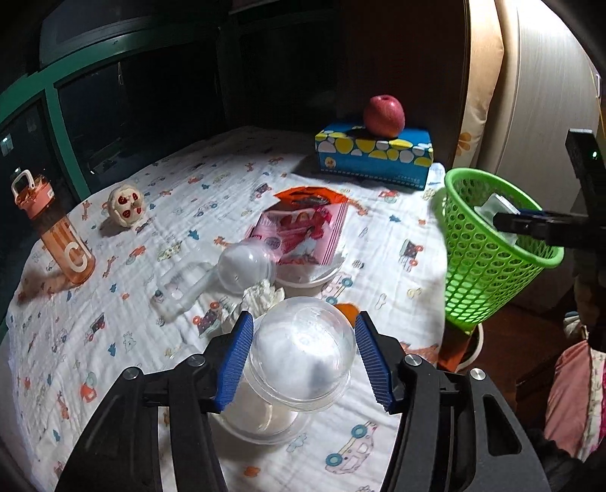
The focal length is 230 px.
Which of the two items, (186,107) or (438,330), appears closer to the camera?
(438,330)

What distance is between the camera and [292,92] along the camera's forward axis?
641mm

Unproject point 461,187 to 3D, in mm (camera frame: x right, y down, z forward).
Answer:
(323, -142, 378)

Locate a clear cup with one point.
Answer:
[261,416]

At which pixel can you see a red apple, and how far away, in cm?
[384, 115], 33.1 cm

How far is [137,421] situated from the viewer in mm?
44

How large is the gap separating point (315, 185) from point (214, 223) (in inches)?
7.75

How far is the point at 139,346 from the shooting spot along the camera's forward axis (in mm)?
213

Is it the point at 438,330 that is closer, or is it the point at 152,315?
the point at 438,330

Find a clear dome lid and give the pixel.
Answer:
(303,348)

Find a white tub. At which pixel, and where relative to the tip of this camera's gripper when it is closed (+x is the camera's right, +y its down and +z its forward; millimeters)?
(314, 278), offset (13, -12, 119)

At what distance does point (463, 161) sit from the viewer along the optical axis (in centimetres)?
64.3

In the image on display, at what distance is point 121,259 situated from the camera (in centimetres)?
32.0

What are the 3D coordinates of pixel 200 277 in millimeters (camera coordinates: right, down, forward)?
(-133, 26, 285)

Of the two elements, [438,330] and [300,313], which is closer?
[300,313]

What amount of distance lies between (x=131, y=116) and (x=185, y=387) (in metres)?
0.826

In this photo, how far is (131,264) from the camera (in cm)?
31.0

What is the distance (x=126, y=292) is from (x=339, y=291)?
0.991 feet

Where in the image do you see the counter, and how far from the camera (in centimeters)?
(113,340), 21.5 centimeters

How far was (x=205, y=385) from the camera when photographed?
67 mm

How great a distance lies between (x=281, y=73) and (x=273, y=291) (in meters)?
0.760

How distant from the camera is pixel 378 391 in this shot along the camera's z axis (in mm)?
76
